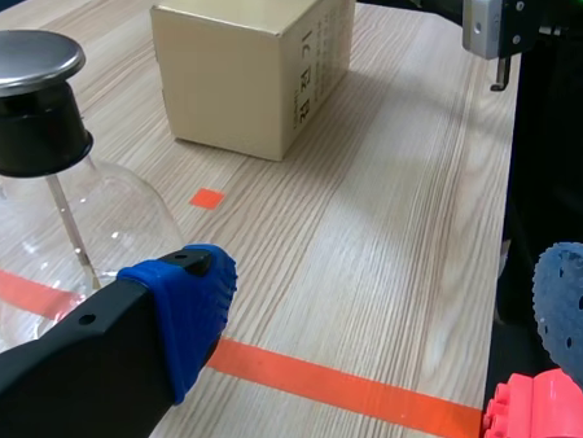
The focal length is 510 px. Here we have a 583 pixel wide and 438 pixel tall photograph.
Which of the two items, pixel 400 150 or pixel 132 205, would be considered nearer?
pixel 132 205

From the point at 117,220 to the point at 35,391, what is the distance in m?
0.17

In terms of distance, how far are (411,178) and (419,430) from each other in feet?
0.67

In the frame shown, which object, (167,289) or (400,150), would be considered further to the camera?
(400,150)

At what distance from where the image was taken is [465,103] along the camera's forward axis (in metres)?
0.47

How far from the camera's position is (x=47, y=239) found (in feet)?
0.72

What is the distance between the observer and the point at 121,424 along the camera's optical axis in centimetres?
9.0

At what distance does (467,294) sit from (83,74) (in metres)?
0.42

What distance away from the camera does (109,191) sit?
0.23 metres

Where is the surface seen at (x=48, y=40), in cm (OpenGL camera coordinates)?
(-9.0, 6.6, -20.3)

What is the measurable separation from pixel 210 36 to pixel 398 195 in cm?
17.0

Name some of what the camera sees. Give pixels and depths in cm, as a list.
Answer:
- table (354, 262): 32.2 cm

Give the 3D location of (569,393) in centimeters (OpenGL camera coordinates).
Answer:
(11.6, -7.3, -19.7)

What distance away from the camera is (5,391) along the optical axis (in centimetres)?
6.8

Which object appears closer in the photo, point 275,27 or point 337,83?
point 275,27

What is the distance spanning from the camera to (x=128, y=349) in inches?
3.56

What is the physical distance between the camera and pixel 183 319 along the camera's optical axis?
0.344 feet

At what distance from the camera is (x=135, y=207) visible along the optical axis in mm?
240
